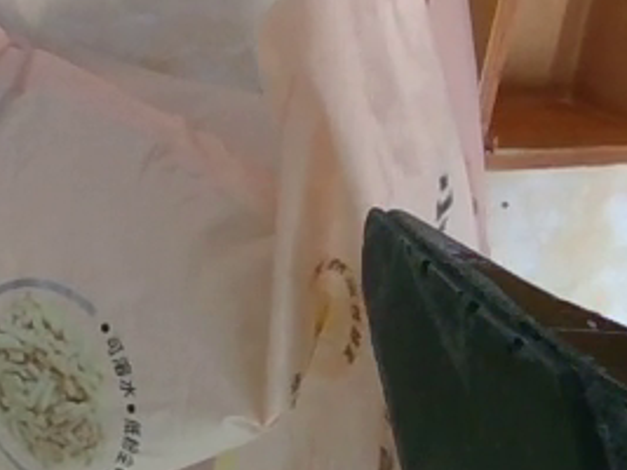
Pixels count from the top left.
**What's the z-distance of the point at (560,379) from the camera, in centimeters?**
about 10.0 centimeters

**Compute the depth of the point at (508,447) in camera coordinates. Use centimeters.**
about 11.1 centimeters

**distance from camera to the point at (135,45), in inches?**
about 11.0 inches

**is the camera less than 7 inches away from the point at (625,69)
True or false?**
false

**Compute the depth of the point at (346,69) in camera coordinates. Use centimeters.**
about 16.3 centimeters

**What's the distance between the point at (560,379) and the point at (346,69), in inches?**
about 3.0 inches

